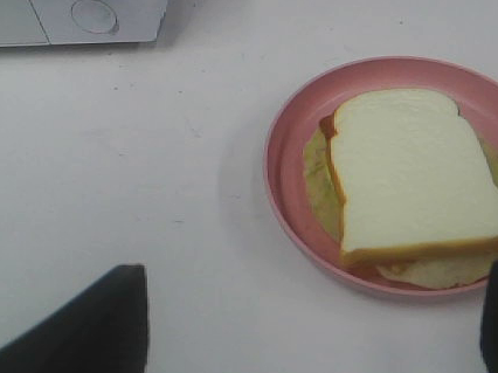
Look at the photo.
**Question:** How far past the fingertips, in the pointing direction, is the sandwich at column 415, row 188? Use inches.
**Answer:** 9.2 inches

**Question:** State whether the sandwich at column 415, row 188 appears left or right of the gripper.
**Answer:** right

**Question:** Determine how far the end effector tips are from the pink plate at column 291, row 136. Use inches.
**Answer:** 12.9 inches

